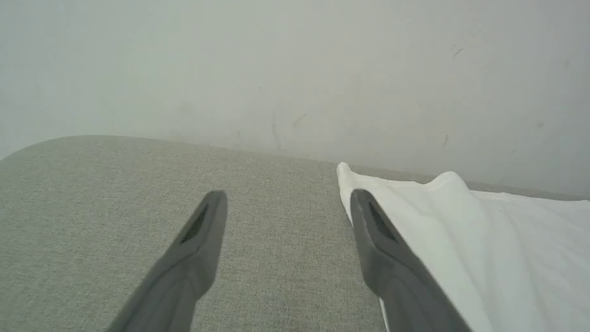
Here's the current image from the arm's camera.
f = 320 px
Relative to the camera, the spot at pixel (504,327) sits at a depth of 0.183 m.
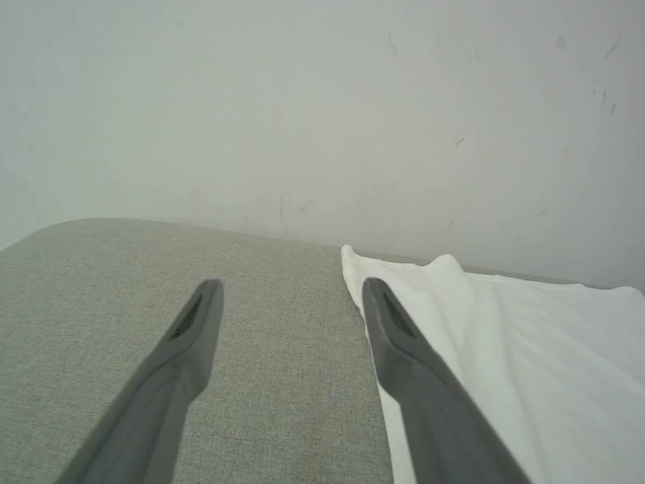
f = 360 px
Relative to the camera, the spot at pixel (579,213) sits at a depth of 0.547 m.
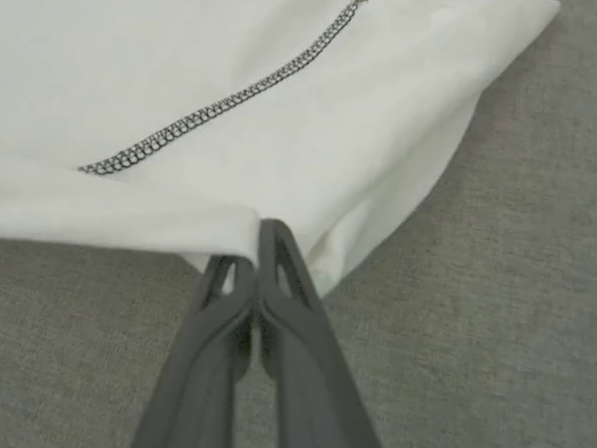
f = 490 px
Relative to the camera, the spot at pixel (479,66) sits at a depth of 0.174 m.
